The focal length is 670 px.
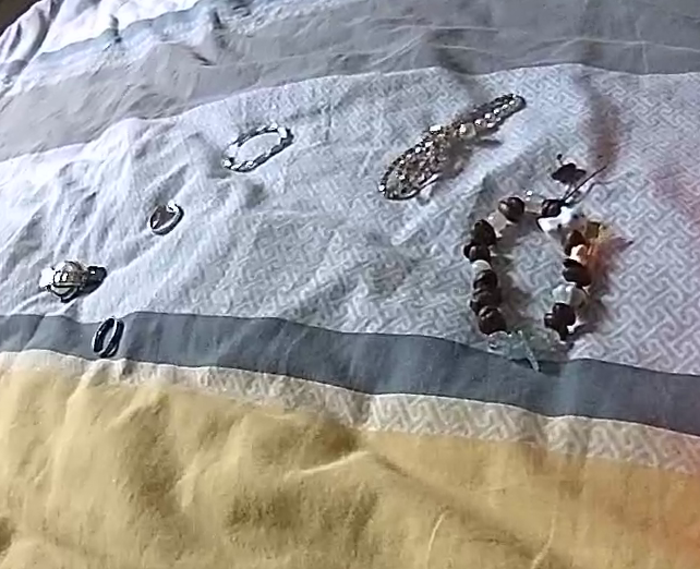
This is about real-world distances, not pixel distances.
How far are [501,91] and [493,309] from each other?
15.1 cm

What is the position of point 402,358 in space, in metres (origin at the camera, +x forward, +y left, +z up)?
(0.237, -0.019, -0.026)

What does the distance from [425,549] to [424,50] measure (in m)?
0.296

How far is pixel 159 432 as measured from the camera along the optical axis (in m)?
0.250

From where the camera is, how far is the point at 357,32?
1.482ft

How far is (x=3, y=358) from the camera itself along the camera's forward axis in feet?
1.114

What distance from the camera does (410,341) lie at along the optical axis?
0.790 ft

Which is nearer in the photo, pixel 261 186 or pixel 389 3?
pixel 261 186

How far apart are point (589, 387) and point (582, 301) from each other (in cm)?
3.7

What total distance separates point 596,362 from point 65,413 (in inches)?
8.84

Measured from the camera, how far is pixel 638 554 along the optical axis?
15.8cm

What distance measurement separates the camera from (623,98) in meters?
0.299

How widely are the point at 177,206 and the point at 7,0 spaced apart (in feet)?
5.510

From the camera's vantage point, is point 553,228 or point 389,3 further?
point 389,3

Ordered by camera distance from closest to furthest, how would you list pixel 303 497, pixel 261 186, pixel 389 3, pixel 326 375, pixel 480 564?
pixel 480 564 < pixel 303 497 < pixel 326 375 < pixel 261 186 < pixel 389 3

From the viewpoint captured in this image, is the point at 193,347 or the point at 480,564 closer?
the point at 480,564

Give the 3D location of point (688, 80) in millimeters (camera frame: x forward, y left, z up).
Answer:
(296, -163, 110)

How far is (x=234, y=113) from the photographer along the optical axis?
16.48 inches

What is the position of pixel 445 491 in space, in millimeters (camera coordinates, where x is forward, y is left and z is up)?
(193, -28, -62)

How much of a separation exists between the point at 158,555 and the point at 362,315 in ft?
0.380

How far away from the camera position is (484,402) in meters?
0.211

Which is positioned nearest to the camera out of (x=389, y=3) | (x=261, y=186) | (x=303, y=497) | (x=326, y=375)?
(x=303, y=497)

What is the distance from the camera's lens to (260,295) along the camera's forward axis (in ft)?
0.927
